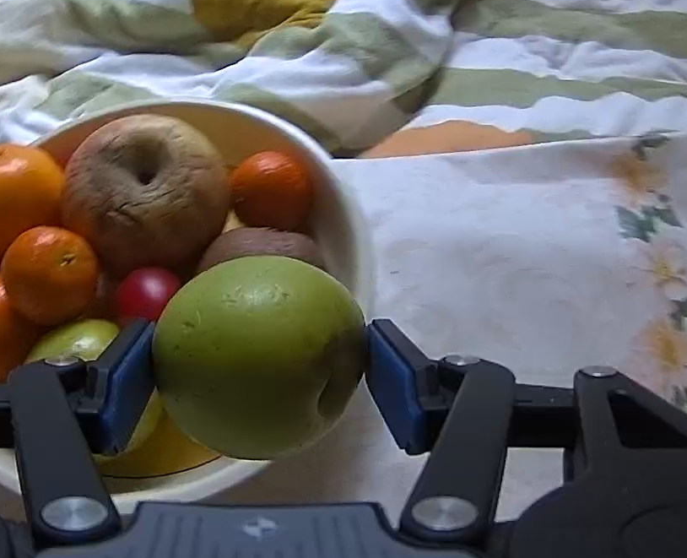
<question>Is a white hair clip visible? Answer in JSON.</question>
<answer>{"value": false}</answer>
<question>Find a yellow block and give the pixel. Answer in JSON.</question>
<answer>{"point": null}</answer>
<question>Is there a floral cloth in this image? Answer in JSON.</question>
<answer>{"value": true}</answer>
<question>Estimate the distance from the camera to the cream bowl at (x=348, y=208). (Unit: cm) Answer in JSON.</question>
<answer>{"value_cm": 24.8}</answer>
